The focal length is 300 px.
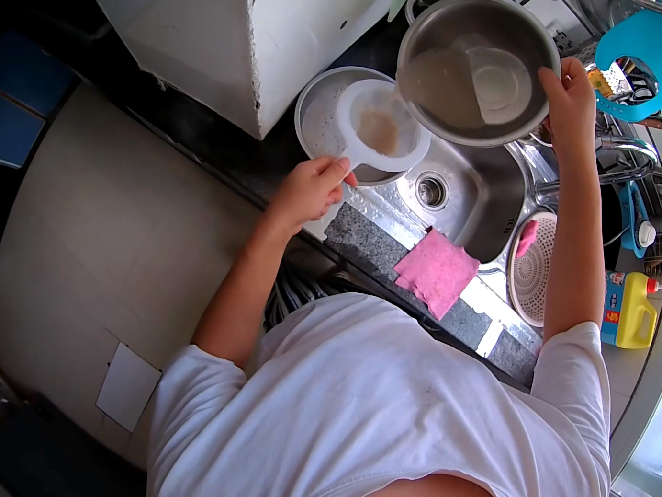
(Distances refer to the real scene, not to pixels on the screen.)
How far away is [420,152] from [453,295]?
31.3 cm

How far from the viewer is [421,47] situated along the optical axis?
12.66 inches

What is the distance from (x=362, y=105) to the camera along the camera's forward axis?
15.70 inches

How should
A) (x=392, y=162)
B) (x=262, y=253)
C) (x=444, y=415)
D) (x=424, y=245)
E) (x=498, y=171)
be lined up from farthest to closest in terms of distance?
(x=498, y=171) > (x=424, y=245) > (x=392, y=162) > (x=262, y=253) > (x=444, y=415)

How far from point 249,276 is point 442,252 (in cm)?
39.0

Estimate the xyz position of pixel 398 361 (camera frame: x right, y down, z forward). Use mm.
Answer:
(65, 108, 264)

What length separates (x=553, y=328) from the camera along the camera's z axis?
26.5cm

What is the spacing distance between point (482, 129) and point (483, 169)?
1.564ft

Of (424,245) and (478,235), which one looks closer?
(424,245)

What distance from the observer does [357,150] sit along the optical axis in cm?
35.7

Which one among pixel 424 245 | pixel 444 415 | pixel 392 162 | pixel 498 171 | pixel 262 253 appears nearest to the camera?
pixel 444 415

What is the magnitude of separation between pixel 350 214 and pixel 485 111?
0.287m

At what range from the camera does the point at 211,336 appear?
30.9 cm

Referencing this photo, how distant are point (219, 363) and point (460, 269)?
0.479m

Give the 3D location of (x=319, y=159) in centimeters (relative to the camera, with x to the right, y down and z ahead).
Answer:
(-1.3, -10.7, 34.5)

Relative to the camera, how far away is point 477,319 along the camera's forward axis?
1.907 ft

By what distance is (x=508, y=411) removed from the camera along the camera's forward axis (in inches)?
7.16

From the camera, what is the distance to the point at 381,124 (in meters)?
0.411

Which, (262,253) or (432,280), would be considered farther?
(432,280)

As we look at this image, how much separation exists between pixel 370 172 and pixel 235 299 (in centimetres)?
31.1

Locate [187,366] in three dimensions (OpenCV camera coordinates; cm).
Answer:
(-15.8, 13.1, 28.1)

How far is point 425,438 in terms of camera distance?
16.5 cm
